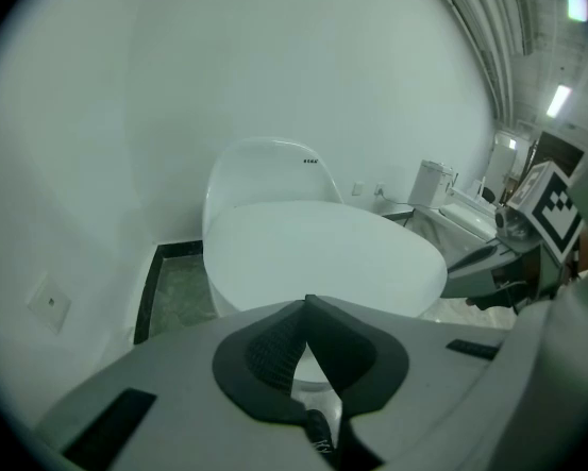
I want the one farther from the camera, the point at (267, 194) or the point at (264, 112). the point at (264, 112)
Is the point at (262, 151) in excess of 10 inches from the lens? Write 1 for yes and 0 for no. 1
Please identify which of the point at (420, 234) and the point at (280, 90) is nearest the camera. the point at (280, 90)
What's the z-distance of the point at (242, 82) from the camera? 17.9 inches
Find the distance between the point at (320, 190) and the camera. 19.5 inches
how far the point at (242, 82) from the point at (420, 234) 54.6 inches
